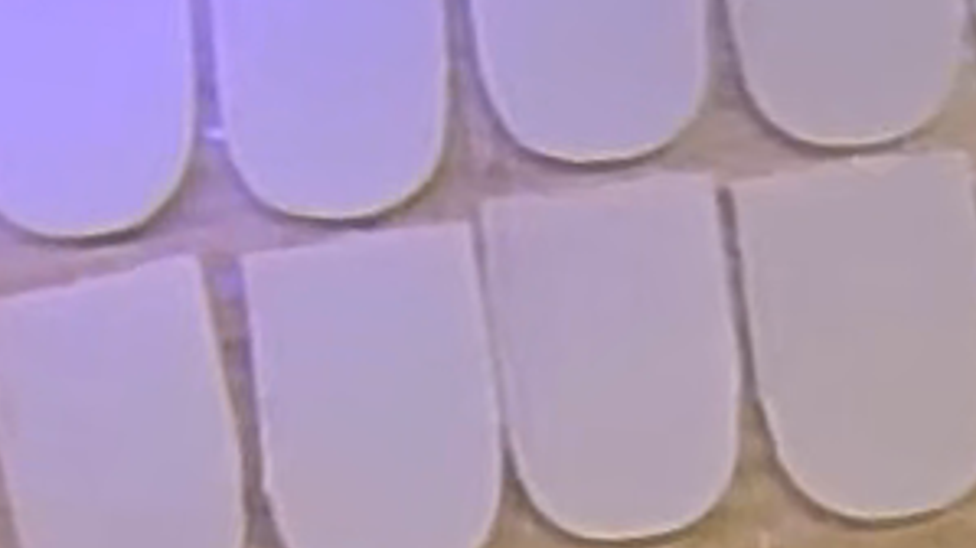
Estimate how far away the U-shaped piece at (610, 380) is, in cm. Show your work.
Endpoints: (615, 181), (615, 544)
Real size ≈ 4.9 cm
Size in the image = 544 - 181 = 363 px
Focal length ≈ 2200 px
Distance = focal length · real size / size in the image = 2200 · 4.9 / 363 = 29.7 cm
